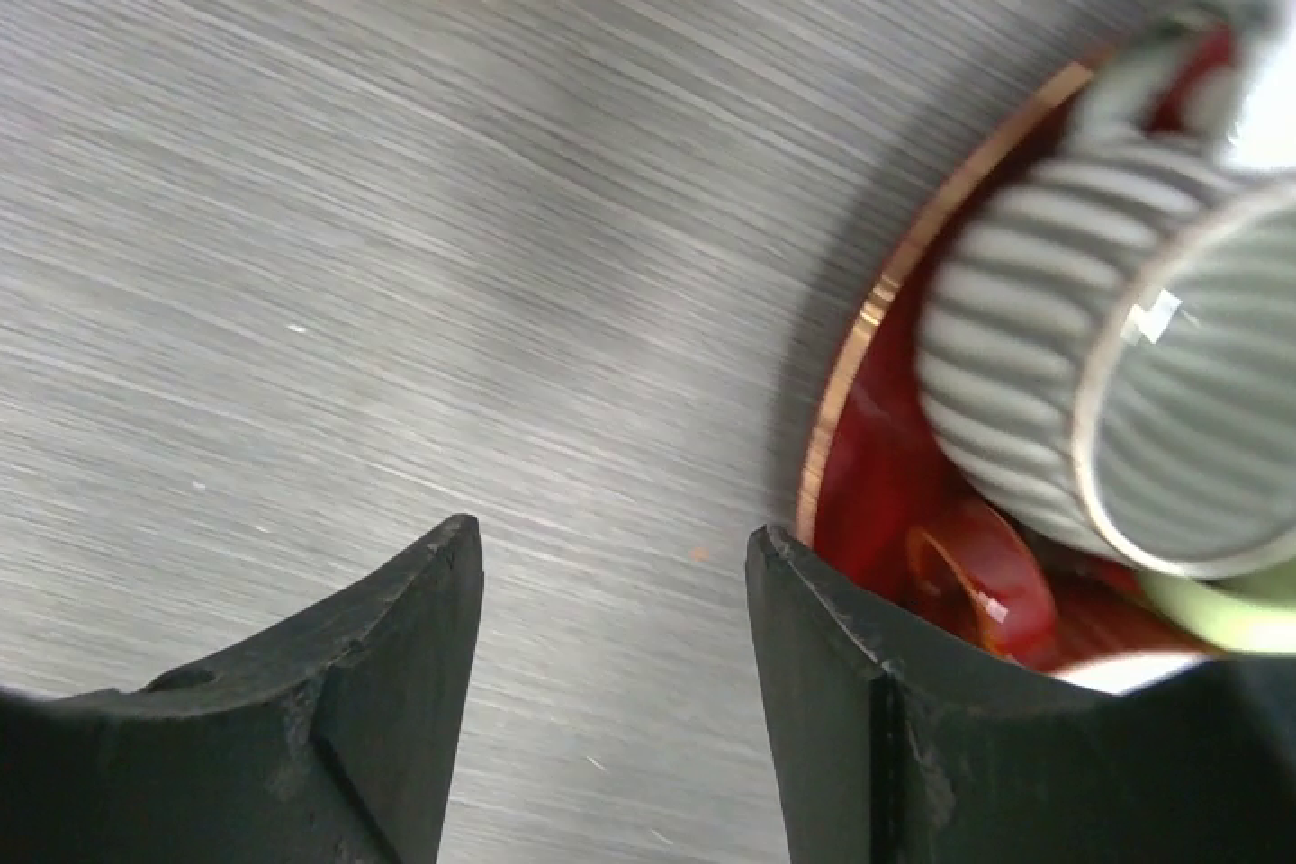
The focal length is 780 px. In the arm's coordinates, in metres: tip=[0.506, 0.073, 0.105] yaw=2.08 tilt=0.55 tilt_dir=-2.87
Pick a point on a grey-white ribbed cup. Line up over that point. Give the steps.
Grey-white ribbed cup: pixel (1201, 369)
Going straight down, the gripper lands at: (572, 402)
Offset right in the image: about 0.164 m
Offset up in the image: about 0.017 m
Image right, in the arm's axes = (cos(yaw), sin(yaw)) = (cos(2.08), sin(2.08)) = (-0.487, 0.873)
Image up, in the arm's axes = (-sin(yaw), cos(yaw)) = (-0.873, -0.487)
Move = offset right * image right + offset up * image up = 0.164 * (-0.487, 0.873) + 0.017 * (-0.873, -0.487) = (-0.095, 0.135) m
Goal = tip + move = (0.506, 0.073) + (-0.095, 0.135) = (0.411, 0.208) m
Distance to move = sqrt((-0.095)^2 + 0.135^2) = 0.165 m
Lined up already (within 0.02 m)? 0.165 >= 0.02, so no
